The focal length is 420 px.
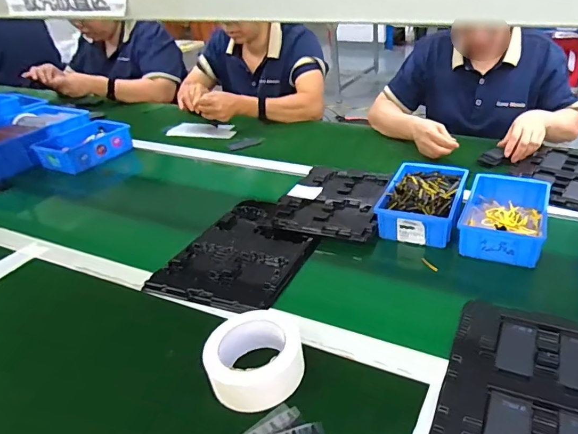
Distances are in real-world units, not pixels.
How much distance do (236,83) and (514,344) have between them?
1.27 metres

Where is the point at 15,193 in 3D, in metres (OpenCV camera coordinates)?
(-0.647, -0.052, 1.171)

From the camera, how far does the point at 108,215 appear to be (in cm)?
141.0

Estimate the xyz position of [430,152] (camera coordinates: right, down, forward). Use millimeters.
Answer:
(341, -154, 983)

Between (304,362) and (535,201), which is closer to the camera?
(304,362)

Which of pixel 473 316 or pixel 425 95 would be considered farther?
pixel 425 95

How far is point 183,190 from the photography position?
4.860 feet

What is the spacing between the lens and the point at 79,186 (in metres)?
1.28

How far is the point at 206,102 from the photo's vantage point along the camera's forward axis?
1.27m

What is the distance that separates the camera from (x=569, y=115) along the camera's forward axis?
1004mm

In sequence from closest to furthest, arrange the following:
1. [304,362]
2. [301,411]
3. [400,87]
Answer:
[301,411] < [304,362] < [400,87]

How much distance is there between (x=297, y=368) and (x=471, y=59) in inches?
36.27

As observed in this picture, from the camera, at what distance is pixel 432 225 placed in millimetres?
690

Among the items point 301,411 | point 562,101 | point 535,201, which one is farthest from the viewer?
point 562,101

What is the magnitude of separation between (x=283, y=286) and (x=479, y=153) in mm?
590

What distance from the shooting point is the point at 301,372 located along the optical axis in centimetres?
51.7

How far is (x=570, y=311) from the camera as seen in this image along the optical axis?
61.4cm

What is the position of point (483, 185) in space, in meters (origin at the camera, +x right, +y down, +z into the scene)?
(0.384, -0.062, 0.783)

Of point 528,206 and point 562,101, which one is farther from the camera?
point 562,101

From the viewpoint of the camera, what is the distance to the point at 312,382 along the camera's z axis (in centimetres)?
51.2

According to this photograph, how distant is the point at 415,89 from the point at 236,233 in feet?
2.28

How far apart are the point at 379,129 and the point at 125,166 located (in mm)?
723

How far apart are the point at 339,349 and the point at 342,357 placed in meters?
0.03
